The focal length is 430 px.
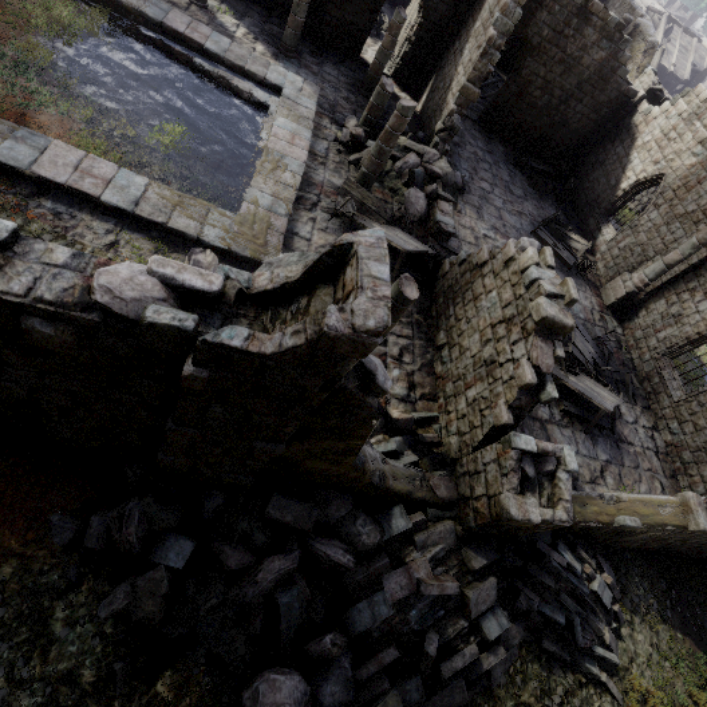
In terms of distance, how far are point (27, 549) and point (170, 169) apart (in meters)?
9.19

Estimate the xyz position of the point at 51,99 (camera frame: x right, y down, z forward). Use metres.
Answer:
(-7.43, -6.31, 10.80)

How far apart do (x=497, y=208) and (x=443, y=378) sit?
10.5 meters

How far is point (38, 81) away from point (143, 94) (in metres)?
2.51

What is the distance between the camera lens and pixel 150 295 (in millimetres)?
3952

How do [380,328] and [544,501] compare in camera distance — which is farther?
[544,501]

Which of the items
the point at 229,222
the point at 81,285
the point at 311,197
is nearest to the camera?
the point at 81,285

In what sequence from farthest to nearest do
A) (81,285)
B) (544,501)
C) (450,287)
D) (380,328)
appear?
1. (450,287)
2. (544,501)
3. (81,285)
4. (380,328)

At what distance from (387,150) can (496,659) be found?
12606mm

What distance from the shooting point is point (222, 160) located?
12.5 meters

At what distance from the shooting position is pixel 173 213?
33.2 ft

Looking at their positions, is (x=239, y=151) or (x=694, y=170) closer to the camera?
(x=239, y=151)

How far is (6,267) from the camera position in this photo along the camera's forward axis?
3.83 metres

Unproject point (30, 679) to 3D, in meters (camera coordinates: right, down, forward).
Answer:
(-3.88, 3.92, 5.67)

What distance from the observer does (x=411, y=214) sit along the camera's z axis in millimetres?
14501

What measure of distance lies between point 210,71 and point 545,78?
15.2 m

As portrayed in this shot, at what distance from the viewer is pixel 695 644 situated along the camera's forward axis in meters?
10.8

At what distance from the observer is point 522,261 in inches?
355

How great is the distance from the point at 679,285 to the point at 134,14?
69.2 feet

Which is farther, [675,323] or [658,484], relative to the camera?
[675,323]

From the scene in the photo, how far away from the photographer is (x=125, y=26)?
44.5 feet

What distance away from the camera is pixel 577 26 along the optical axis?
682 inches

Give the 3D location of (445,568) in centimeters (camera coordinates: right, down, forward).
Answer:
(172, 393, 799)
